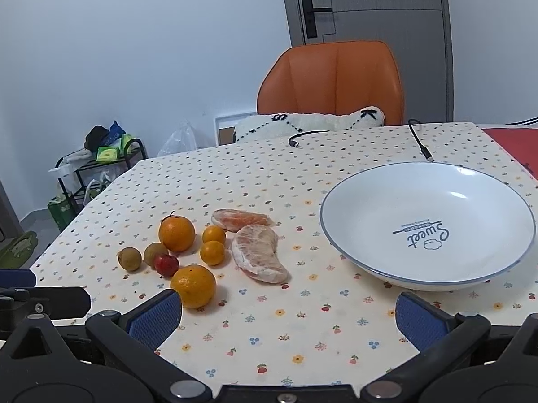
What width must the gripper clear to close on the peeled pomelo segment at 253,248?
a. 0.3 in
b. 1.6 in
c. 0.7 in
b. 1.6 in

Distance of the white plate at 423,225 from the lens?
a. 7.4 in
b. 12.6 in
b. 12.6 in

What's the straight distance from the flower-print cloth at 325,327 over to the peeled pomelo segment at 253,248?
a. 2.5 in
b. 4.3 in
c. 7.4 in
b. 4.3 in

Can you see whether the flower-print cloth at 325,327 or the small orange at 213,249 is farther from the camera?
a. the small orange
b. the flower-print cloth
a. the small orange

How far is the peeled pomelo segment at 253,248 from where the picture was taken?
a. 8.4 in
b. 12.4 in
b. 12.4 in

